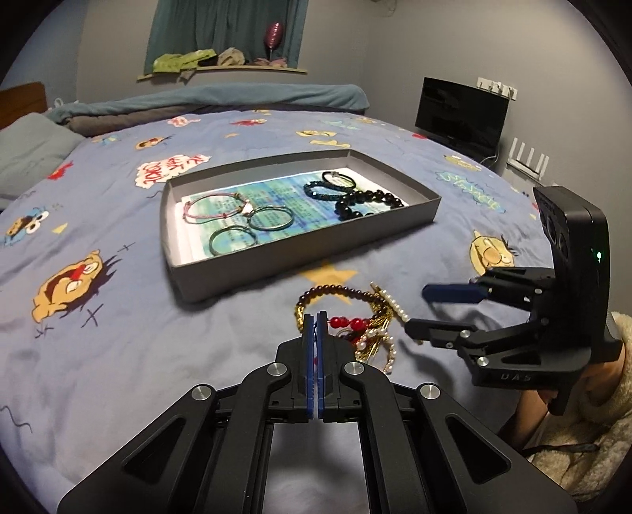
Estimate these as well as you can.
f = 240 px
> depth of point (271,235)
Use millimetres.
234
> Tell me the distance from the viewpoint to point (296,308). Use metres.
0.174
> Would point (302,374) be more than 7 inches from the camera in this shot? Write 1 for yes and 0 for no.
0
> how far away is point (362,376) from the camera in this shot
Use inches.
3.0
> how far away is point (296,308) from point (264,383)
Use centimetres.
10.2
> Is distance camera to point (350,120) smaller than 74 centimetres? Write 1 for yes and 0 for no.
0
